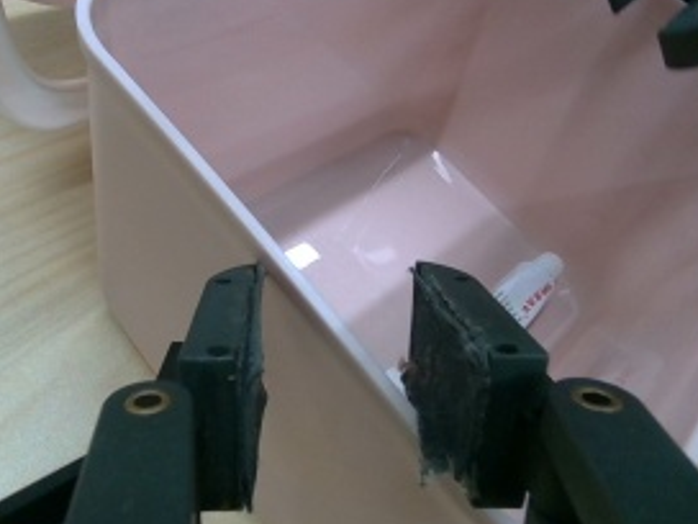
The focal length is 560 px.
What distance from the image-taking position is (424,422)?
3.42 inches

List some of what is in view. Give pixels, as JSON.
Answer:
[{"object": "small white tube", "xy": [535, 286]}]

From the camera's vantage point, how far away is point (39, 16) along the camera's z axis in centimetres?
28.1

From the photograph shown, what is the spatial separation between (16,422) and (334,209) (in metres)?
0.163

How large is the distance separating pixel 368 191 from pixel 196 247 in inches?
6.80

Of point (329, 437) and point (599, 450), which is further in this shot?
point (329, 437)

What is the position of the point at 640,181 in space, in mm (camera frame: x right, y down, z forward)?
(128, -36, 261)

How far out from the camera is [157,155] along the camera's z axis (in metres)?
0.110

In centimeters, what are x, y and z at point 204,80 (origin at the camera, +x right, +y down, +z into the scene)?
(-4.9, -6.1, 18.6)

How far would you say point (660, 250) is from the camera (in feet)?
0.864

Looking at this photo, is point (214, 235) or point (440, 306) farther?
point (214, 235)

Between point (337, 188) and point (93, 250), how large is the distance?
0.391 feet

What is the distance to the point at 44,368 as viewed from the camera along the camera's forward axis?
0.192 metres

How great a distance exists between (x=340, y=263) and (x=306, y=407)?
0.149m

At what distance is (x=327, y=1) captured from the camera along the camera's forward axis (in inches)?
7.97

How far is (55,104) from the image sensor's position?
0.674 ft

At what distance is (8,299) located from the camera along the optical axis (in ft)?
0.657
